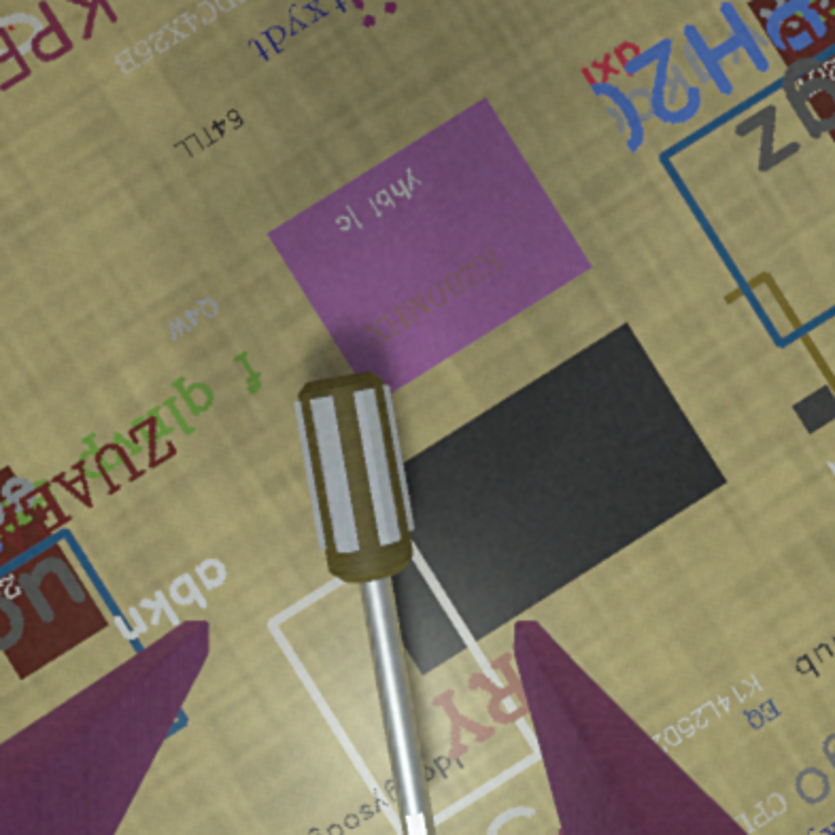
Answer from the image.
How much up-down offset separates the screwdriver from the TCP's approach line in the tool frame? You need 1 cm up.
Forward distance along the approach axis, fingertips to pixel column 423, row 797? 4 cm along the approach axis.
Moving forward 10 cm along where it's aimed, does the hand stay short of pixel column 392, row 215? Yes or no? No.
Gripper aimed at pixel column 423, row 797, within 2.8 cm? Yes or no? No.
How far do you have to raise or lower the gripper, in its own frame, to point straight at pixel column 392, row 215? Nudge it 11 cm up.
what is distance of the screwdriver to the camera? 18 cm or so.
